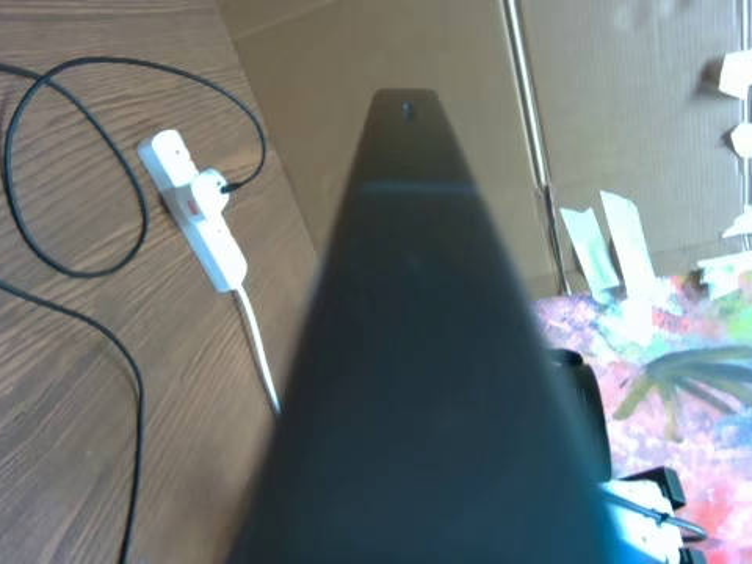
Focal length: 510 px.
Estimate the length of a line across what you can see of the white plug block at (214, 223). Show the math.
Physical span ≈ 20.7 cm
Edges: (160, 132), (245, 276)
Apparent span = √((245 - 160)² + (276 - 132)²) = 167 px
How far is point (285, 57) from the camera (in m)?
0.86
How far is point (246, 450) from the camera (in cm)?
64.6
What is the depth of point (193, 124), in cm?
68.7
